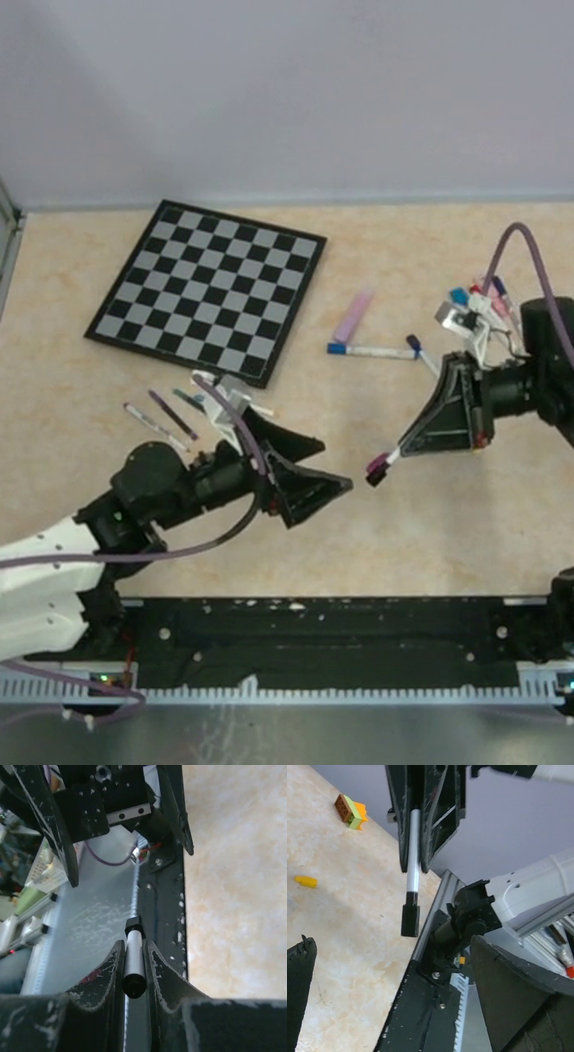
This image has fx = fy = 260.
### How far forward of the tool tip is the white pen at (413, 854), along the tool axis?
78 mm

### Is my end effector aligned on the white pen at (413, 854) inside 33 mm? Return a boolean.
true

